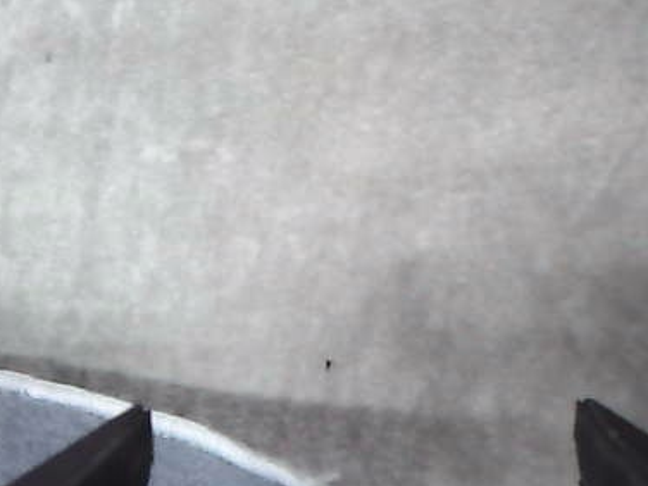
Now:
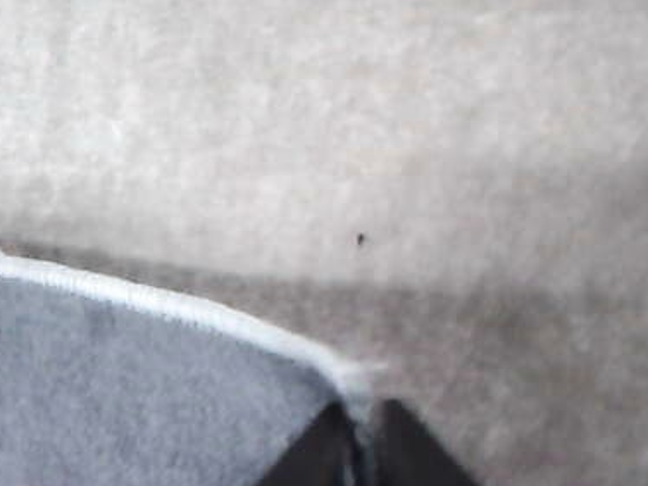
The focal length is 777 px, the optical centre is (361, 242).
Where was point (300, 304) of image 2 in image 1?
[282, 418]
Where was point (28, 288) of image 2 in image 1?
[54, 408]
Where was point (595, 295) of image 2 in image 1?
[503, 409]
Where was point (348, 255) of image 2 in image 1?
[319, 377]
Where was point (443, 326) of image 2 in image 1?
[392, 435]
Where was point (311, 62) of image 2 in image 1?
[291, 223]
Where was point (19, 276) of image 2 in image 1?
[47, 397]
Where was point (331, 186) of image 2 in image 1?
[306, 321]
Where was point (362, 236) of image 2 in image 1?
[330, 362]
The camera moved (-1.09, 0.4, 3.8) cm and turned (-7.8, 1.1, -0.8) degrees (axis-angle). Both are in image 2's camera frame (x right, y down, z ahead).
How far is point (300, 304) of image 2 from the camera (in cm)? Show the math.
Match in image 1: (282, 418)
Lens distortion: small
With the camera's turn undone = (282, 418) rotated by (7.8, -1.1, 0.8) degrees = (267, 309)
Disparity in x = 267 - 300 = -33 px
Pixels from centre = 267 - 361 = -94 px
Depth = (focal length * move right - pixels from centre * move ahead) / disparity = (777 * (-1.09) - (-94) * 3.8) / (-33) = (-846.93 - (-357.2)) / (-33) = -489.73 / (-33) = 14.8 cm
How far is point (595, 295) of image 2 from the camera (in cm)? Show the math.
Match in image 1: (503, 409)
Lens distortion: small
With the camera's turn undone = (503, 409) rotated by (7.8, -1.1, 0.8) degrees = (483, 302)
Disparity in x = 483 - 595 = -112 px
Pixels from centre = 483 - 361 = 122 px
Depth = (focal length * move right - pixels from centre * move ahead) / disparity = (777 * (-1.09) - 122 * 3.8) / (-112) = (-846.93 - 463.6) / (-112) = -1310.53 / (-112) = 11.7 cm
